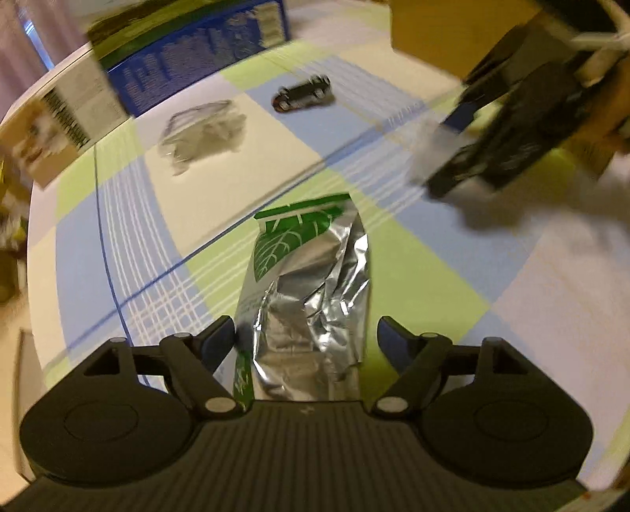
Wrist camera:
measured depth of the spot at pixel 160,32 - 272 millimetres.
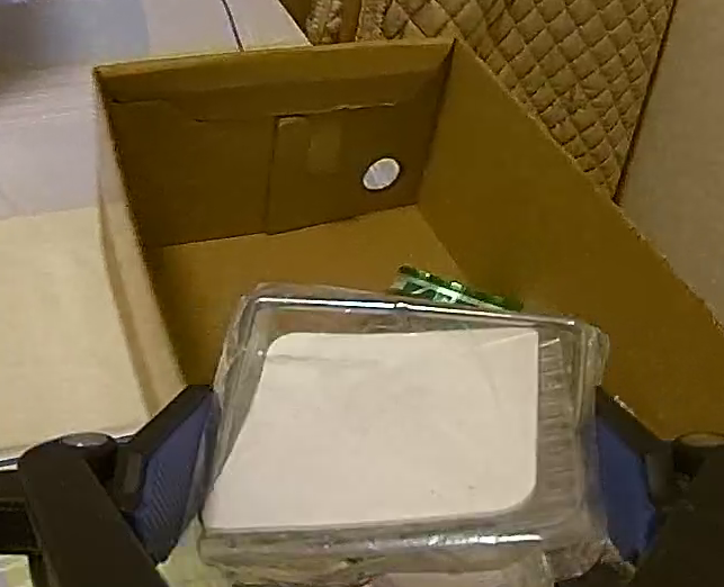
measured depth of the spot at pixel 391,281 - 505 millimetres.
